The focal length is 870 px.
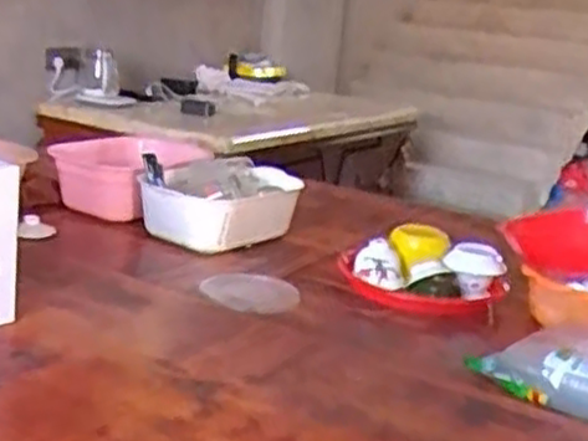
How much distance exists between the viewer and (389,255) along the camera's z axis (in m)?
1.370

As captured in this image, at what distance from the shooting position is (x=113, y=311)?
1.138 metres

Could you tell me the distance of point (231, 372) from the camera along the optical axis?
975 millimetres

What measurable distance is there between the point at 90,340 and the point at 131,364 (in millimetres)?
82

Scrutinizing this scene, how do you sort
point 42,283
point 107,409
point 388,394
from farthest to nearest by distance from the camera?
point 42,283, point 388,394, point 107,409

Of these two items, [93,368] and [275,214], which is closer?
[93,368]

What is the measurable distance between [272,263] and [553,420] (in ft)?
2.052

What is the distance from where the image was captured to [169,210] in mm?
1494

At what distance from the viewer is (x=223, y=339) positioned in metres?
1.010

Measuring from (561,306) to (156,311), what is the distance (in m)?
0.557

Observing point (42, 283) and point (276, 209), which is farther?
point (276, 209)

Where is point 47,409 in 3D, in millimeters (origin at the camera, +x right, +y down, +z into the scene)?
(-243, 187, 840)

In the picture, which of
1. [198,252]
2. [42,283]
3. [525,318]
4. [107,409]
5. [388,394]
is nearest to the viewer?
[107,409]

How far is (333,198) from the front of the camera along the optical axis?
1.847m

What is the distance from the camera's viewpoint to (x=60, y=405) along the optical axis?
852 millimetres

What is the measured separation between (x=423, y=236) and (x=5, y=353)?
28.66 inches

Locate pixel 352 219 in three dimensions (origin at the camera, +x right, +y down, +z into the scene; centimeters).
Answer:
(12.4, -0.3, 187.6)

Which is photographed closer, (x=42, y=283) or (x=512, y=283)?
(x=42, y=283)

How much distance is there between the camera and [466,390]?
1.019 m

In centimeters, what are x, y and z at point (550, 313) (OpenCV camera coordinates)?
(35.5, 13.0, 125.0)

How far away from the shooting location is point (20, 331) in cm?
103.3

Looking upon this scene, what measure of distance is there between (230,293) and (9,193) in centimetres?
41.0

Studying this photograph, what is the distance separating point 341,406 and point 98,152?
3.352 ft
